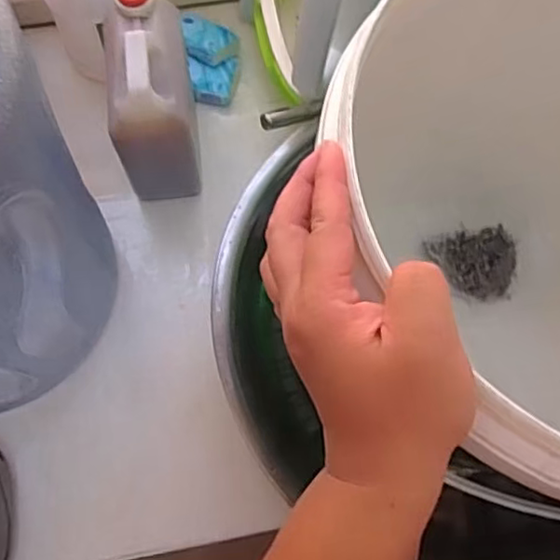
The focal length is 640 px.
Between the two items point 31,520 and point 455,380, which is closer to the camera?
point 455,380

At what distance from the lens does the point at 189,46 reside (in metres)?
0.693

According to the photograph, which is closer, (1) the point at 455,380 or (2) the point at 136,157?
(1) the point at 455,380

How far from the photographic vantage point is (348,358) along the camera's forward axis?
24.6 cm

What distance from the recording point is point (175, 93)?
0.536 m

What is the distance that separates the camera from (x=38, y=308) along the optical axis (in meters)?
0.464

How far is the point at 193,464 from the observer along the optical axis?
1.978ft

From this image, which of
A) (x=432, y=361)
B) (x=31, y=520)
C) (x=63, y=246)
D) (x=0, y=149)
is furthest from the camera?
(x=31, y=520)

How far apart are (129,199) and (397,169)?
293mm

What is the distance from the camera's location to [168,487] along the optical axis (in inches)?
23.42

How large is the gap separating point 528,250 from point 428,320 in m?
0.439

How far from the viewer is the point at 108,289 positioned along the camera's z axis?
0.604m

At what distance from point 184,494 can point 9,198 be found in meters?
0.350

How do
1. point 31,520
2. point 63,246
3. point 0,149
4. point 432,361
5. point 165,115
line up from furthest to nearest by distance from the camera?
point 31,520, point 165,115, point 63,246, point 0,149, point 432,361

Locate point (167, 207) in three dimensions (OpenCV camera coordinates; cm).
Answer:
(-12.2, -7.9, 68.4)

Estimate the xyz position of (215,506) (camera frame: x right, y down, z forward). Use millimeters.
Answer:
(-59, 206, 597)

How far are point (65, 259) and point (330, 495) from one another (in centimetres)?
29.7

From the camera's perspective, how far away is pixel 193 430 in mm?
610

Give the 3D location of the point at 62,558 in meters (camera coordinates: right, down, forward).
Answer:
(-0.187, 0.239, 0.560)

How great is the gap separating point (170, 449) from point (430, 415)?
0.404 metres

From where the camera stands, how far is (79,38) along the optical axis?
64.5 cm

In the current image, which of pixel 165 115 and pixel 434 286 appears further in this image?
pixel 165 115

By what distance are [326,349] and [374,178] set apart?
422 mm
